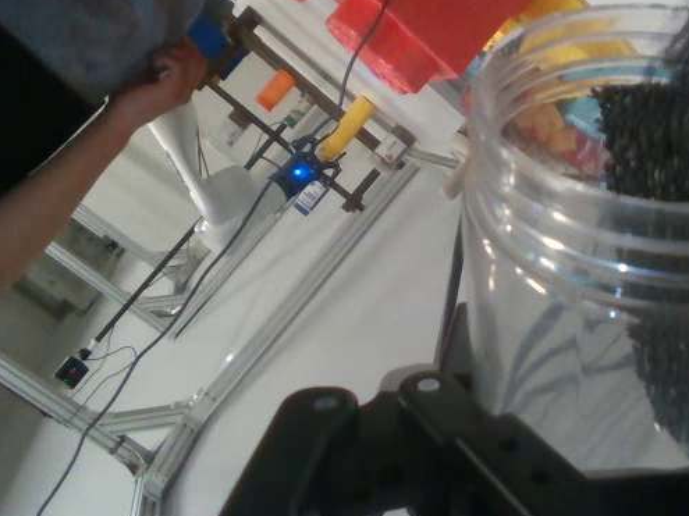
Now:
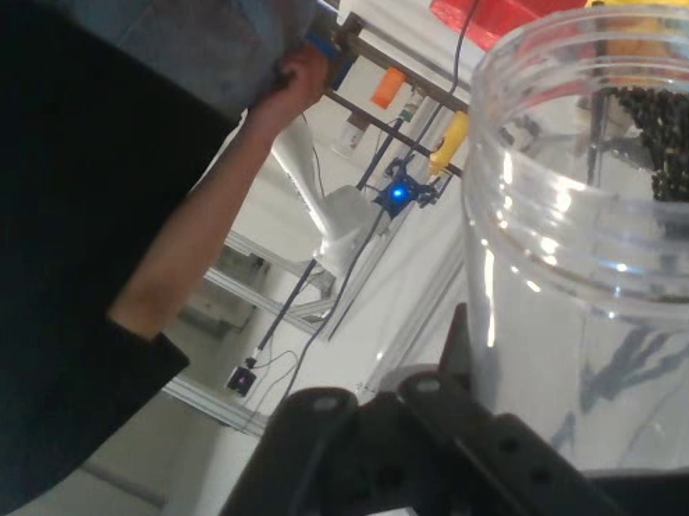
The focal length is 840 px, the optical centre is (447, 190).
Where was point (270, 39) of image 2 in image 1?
[150, 25]
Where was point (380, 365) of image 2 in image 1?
[228, 369]
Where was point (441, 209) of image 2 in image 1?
[318, 218]
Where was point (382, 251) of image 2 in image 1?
[247, 251]
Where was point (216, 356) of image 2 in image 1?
[52, 339]
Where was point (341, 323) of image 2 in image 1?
[191, 321]
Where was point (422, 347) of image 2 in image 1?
[276, 354]
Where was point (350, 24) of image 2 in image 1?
[245, 18]
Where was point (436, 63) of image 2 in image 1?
[329, 73]
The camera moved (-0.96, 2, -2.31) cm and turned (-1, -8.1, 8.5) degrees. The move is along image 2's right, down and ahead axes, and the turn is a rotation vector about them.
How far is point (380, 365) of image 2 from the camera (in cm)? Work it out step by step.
Match in image 1: (228, 369)
Lens distortion: small
Without the rotation = (228, 369) rotated by (1, 8.1, -8.5) degrees = (378, 371)
Disparity in y = 371 - 365 = 6 px, too small to triangulate
Depth by eye ≈ 276.6 cm
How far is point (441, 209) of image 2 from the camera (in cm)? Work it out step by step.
Match in image 1: (318, 218)
Lens distortion: small
Without the rotation = (318, 218) rotated by (1, 8.1, -8.5) degrees = (442, 213)
Disparity in y = 213 - 209 = 4 px, too small to triangulate
Depth by eye ≈ 302.0 cm
